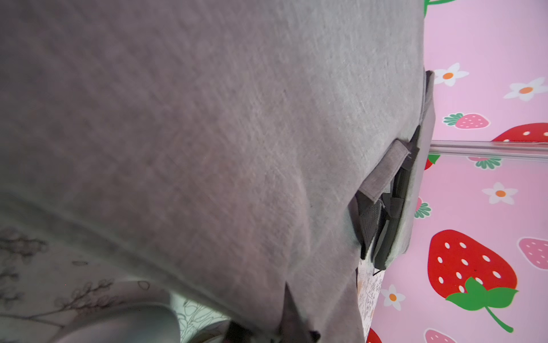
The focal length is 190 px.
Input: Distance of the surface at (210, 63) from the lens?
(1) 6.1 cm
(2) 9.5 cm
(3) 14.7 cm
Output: 1
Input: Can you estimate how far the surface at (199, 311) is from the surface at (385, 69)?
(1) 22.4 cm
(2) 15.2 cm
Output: 1
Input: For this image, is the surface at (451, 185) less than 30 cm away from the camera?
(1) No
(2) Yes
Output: 1
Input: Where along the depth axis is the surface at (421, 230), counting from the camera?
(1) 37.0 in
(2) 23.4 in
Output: 2
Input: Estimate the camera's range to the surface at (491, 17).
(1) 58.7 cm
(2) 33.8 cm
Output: 2
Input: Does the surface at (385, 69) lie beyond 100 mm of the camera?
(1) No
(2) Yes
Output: 2
